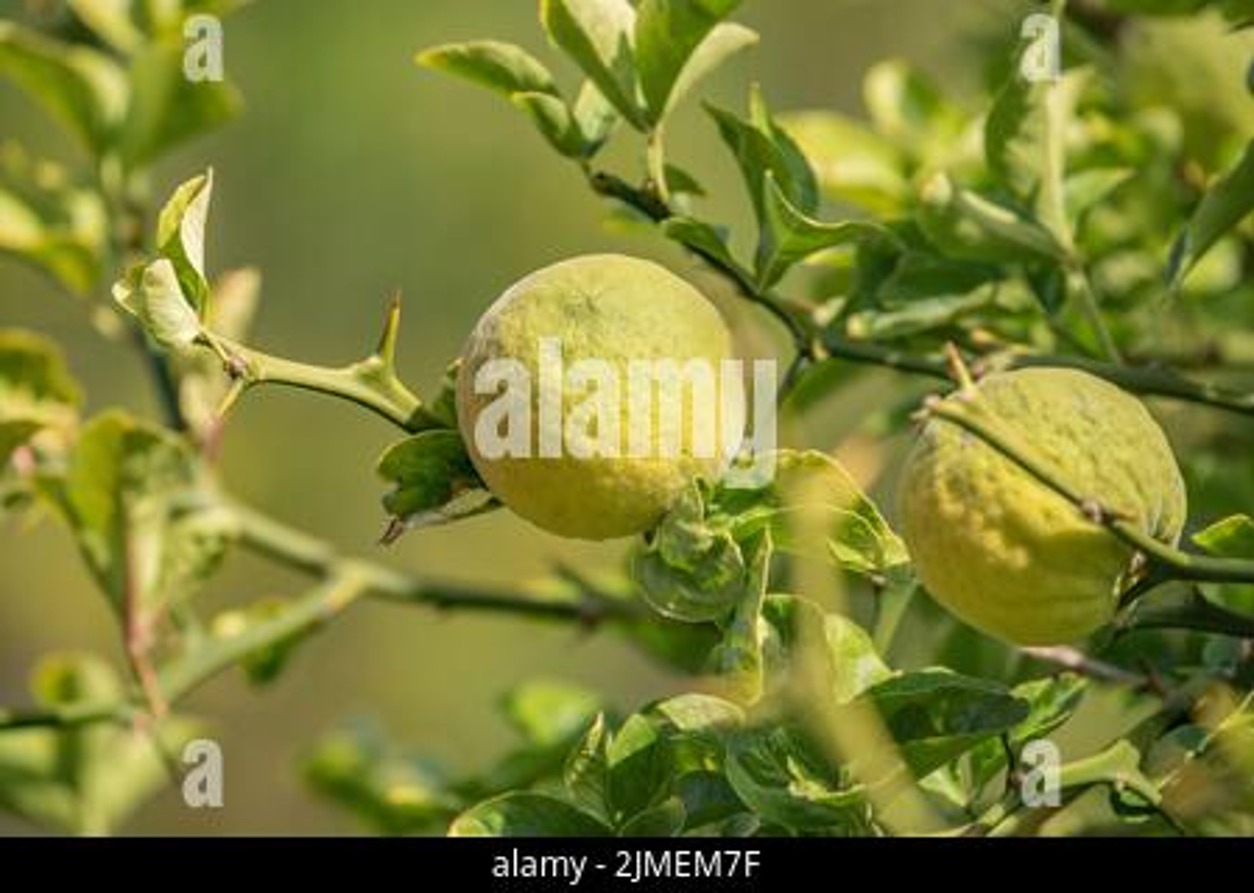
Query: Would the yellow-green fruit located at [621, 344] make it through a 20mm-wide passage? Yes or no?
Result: No.
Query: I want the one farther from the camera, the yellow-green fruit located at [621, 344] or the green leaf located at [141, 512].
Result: The green leaf.
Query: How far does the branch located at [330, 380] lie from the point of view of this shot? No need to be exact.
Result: 46cm.
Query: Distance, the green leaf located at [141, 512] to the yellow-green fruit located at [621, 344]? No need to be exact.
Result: 18cm.
